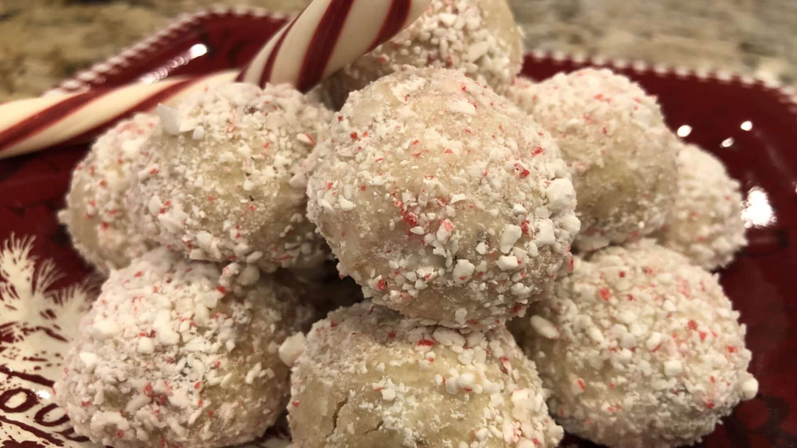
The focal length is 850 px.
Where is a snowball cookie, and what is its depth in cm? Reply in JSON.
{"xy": [444, 200], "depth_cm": 10.5}
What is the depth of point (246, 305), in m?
0.13
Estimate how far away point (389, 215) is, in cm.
10.6
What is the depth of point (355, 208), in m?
0.11
